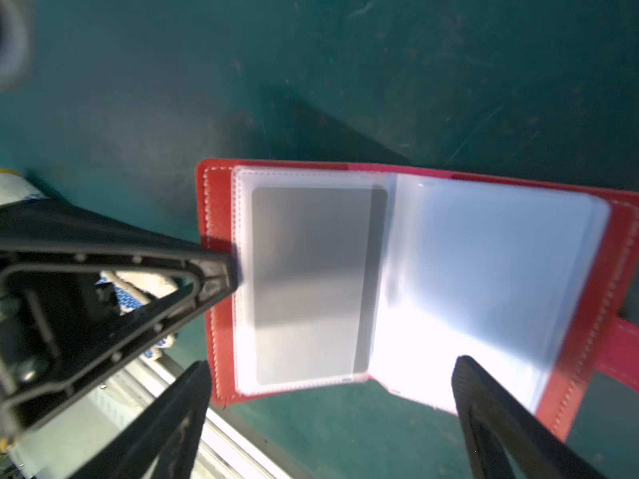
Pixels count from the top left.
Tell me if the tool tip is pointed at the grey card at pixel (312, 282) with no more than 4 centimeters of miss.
yes
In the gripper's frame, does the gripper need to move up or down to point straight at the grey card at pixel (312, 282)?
up
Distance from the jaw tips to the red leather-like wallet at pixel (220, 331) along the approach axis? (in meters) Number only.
0.018
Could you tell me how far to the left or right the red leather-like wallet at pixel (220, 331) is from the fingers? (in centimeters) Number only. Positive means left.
4.5
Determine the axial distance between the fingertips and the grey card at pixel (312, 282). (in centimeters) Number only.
2.7
